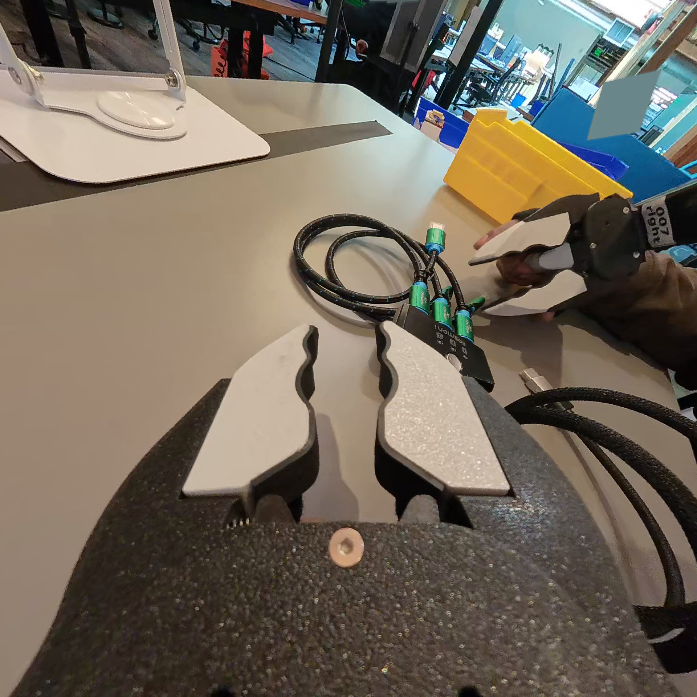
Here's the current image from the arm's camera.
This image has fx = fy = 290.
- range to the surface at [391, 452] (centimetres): 7.0
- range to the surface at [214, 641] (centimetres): 4.0
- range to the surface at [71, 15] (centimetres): 96.7
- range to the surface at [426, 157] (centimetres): 56.2
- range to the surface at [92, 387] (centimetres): 14.8
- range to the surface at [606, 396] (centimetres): 13.9
